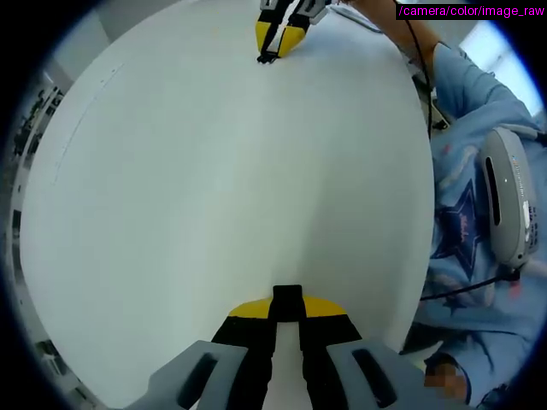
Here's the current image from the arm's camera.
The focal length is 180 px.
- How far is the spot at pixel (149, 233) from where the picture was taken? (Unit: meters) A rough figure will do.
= 0.11
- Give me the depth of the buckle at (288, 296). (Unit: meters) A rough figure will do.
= 0.11
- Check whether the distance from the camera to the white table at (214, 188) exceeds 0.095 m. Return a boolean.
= true
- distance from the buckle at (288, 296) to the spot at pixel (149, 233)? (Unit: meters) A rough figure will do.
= 0.11
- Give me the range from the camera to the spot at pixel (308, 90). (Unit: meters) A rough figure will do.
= 0.15
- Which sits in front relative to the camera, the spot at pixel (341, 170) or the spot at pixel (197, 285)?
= spot at pixel (197, 285)
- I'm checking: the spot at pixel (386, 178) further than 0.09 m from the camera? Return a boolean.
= true
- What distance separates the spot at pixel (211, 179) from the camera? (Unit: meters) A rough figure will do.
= 0.13
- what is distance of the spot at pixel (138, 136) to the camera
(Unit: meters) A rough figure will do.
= 0.13
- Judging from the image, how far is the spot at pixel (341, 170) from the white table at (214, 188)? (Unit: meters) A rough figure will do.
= 0.10
